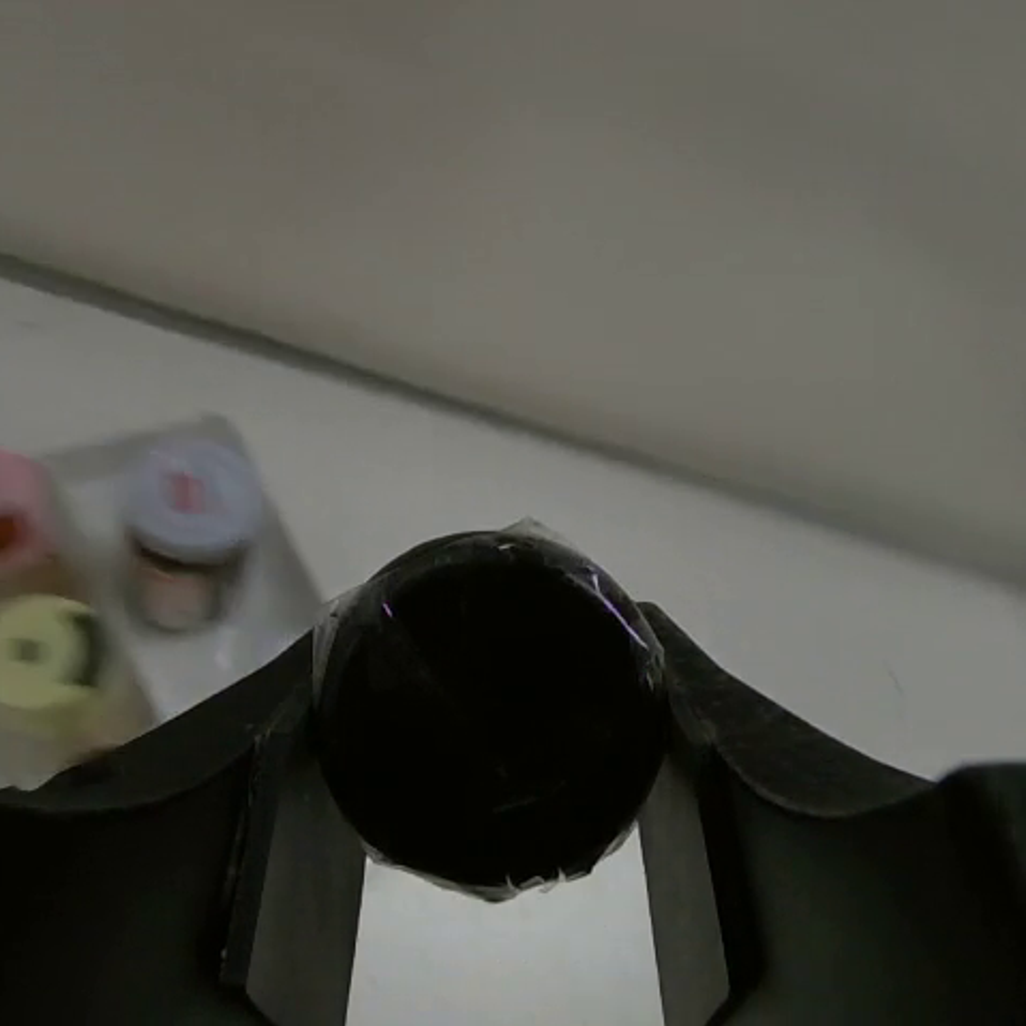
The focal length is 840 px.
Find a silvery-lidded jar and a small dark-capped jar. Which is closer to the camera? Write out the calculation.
Silvery-lidded jar: at (189, 489), depth ≈ 38.8 cm
Small dark-capped jar: at (489, 665), depth ≈ 10.9 cm
Depths: 10.9 < 38.8
Closer to the camera: small dark-capped jar
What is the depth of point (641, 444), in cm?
65.6
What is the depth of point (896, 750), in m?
0.573
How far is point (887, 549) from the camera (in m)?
0.681
